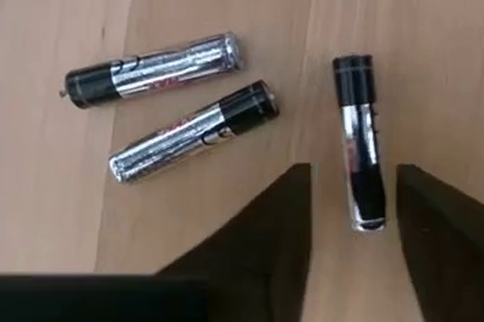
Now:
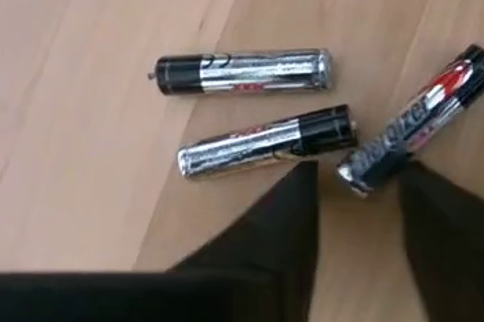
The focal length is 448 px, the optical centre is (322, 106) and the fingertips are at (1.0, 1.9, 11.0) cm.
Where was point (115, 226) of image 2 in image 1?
[65, 243]
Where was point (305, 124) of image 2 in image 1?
[226, 107]
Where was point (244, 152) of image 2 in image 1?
[174, 146]
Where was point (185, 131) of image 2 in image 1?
[112, 138]
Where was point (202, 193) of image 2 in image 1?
[142, 193]
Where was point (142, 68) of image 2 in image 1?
[54, 88]
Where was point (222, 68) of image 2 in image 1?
[134, 70]
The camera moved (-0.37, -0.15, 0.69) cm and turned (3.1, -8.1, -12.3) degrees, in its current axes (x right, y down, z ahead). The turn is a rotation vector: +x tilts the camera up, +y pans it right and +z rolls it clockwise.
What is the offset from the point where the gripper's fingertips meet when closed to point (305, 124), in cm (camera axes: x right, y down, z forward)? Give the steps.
In image 1: (226, 107)
Lens distortion: small
Without the rotation = (226, 107) rotated by (-3.1, 8.1, 12.3) degrees = (290, 117)
Shift in x = 290 - 305 = -15 px
Pixels from centre = 290 - 322 = -32 px
Depth = (focal length · move right - pixels from centre · move ahead) / shift = (448 · (-0.37) - (-32) · 0.69) / (-15) = (-165.76 - (-22.08)) / (-15) = -143.68 / (-15) = 9.6 cm
Right of the camera = (x - centre x) · depth / focal length = (305 - 322) · 9.6 / 448 = -0.4 cm
Down from the camera = (y - centre y) · depth / focal length = (124 - 106) · 9.6 / 448 = 0.4 cm
Offset = (right, down, depth) - fingertips = (-0.4, 0.4, 9.6) - (1.0, 1.9, 11.0) = (-1.4, -1.5, -1.4) cm
Between the fingers? no
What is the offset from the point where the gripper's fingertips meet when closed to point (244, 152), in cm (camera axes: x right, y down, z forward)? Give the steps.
In image 1: (174, 146)
Lens distortion: small
Without the rotation = (174, 146) rotated by (-3.1, 8.1, 12.3) degrees = (233, 144)
Shift in x = 233 - 244 = -11 px
Pixels from centre = 233 - 322 = -89 px
Depth = (focal length · move right - pixels from centre · move ahead) / shift = (448 · (-0.37) - (-89) · 0.69) / (-11) = (-165.76 - (-61.41)) / (-11) = -104.35 / (-11) = 9.5 cm
Right of the camera = (x - centre x) · depth / focal length = (244 - 322) · 9.5 / 448 = -1.7 cm
Down from the camera = (y - centre y) · depth / focal length = (152 - 106) · 9.5 / 448 = 1.0 cm
Offset = (right, down, depth) - fingertips = (-1.7, 1.0, 9.5) - (1.0, 1.9, 11.0) = (-2.7, -0.9, -1.5) cm
Between the fingers? maybe
